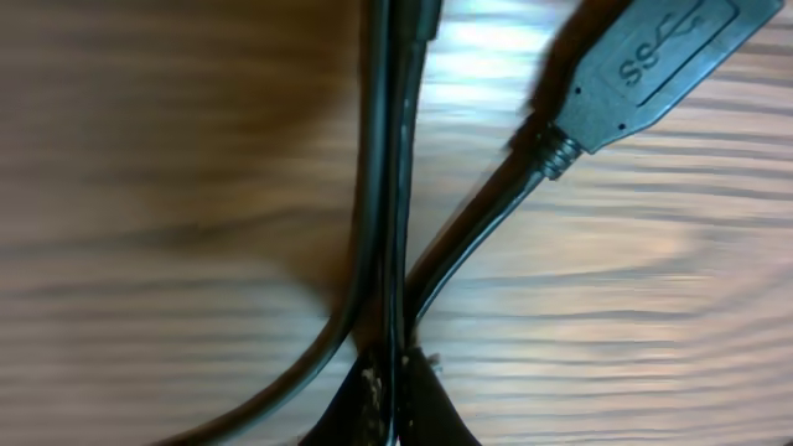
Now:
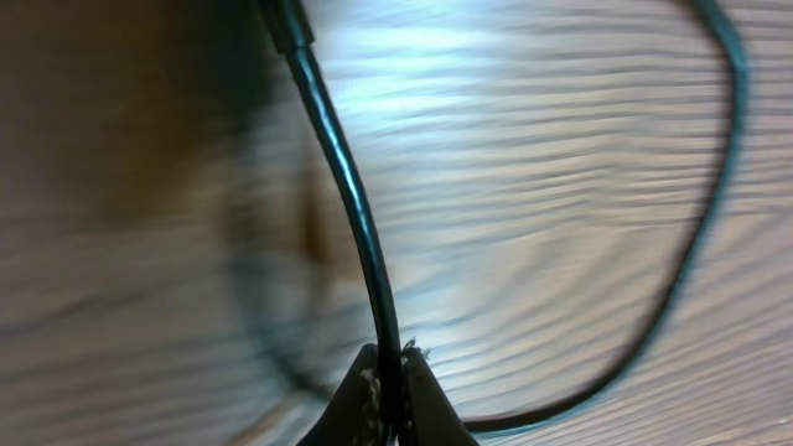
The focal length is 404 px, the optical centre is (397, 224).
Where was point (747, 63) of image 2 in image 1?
out of view
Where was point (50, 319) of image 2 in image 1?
[221, 234]
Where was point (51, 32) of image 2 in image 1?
out of view
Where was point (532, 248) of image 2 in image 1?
out of view
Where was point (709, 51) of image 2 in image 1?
out of view
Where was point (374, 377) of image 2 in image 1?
on the gripper
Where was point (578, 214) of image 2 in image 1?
out of view
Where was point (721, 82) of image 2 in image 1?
out of view
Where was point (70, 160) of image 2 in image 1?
[291, 27]
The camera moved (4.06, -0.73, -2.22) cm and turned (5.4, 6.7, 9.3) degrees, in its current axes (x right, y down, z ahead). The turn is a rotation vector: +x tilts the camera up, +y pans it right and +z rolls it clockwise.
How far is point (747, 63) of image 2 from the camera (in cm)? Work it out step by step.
In image 1: out of view, so can't triangulate
Depth by eye ≈ 11.7 cm
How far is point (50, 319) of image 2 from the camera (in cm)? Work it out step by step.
In image 1: (221, 234)
Lens distortion: small
With the camera's turn undone = (221, 234) rotated by (-5.4, -6.7, -9.3) degrees = (167, 308)
Disparity in x = 167 − 50 = 117 px
Pixels from centre = 167 − 397 = -230 px
Depth = (focal length × move right − pixels from centre × move ahead) / disparity = (404 × 4.06 − (-230) × (-2.22)) / 117 = (1640.24 − 510.6) / 117 = 1129.64 / 117 = 9.7 cm
